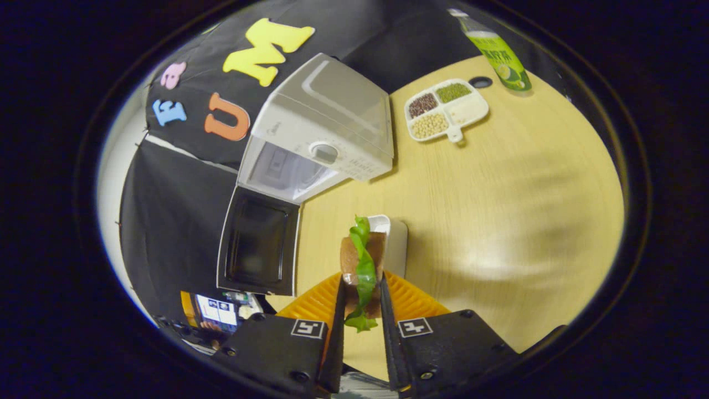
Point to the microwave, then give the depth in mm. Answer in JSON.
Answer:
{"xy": [311, 138], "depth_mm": 232}

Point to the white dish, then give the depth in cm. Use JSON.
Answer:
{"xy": [394, 239], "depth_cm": 22.2}

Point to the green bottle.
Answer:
[496,53]

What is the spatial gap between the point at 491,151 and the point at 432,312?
0.239 m

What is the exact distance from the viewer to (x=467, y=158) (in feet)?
0.705

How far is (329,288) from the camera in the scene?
0.371 feet

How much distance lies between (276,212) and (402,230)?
1.468 feet

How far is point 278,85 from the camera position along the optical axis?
477 mm

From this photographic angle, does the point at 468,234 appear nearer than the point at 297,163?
Yes

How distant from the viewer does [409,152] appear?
30.5cm

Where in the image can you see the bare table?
[525, 194]

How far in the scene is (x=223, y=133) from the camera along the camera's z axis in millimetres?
643

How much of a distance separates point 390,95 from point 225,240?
27.00 inches

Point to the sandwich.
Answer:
(362,261)

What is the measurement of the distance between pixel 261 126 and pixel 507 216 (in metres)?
0.343

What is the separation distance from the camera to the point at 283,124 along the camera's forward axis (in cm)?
20.1

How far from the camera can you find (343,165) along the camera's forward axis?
293mm

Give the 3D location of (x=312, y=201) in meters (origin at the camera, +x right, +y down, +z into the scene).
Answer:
(-0.133, -0.005, 0.539)

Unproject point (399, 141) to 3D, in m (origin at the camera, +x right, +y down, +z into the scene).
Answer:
(0.089, -0.145, 0.335)

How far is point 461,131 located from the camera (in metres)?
0.228

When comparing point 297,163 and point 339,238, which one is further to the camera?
point 297,163
